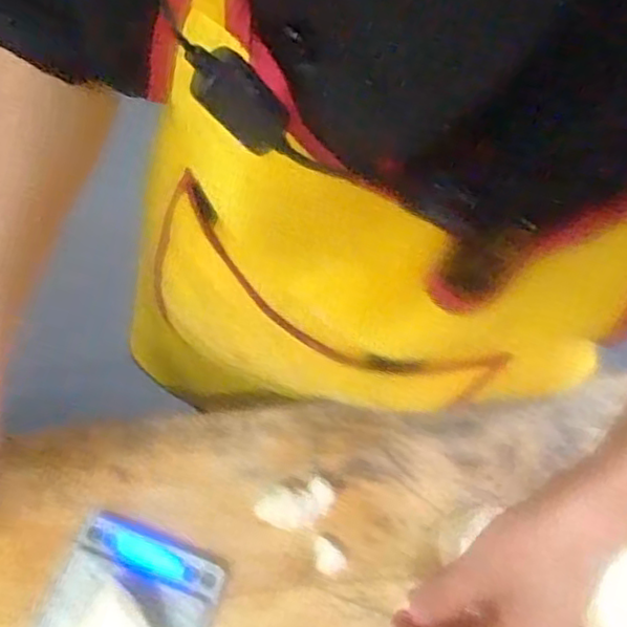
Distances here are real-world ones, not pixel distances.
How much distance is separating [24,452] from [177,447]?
11.2cm

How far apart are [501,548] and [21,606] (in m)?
0.323

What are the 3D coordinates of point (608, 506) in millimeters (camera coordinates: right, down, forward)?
(129, 86, 312)

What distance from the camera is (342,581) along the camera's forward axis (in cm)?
47.3

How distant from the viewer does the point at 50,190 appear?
39.2cm

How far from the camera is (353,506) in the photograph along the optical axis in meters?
0.498

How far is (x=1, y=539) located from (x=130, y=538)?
9.2 centimetres

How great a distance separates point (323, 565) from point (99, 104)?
1.084 feet

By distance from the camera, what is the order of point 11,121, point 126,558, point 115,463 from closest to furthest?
1. point 11,121
2. point 126,558
3. point 115,463

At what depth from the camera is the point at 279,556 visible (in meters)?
0.479

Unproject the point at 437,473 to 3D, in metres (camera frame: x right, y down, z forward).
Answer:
(0.091, 0.119, 0.519)

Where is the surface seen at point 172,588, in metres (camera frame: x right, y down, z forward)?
(-0.095, 0.184, 0.452)

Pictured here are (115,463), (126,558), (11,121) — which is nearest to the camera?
(11,121)

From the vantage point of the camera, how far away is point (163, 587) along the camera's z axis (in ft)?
1.478

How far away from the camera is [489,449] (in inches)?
20.84

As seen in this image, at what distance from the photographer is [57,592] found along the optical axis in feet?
1.460

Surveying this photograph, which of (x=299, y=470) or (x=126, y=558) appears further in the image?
(x=299, y=470)

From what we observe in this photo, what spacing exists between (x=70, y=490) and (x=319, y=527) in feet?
0.593

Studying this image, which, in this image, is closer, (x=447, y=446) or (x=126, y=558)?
(x=126, y=558)

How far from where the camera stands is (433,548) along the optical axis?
48.7 centimetres

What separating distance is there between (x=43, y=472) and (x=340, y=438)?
0.219 m

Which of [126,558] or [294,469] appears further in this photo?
[294,469]

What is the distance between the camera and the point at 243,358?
50.5cm
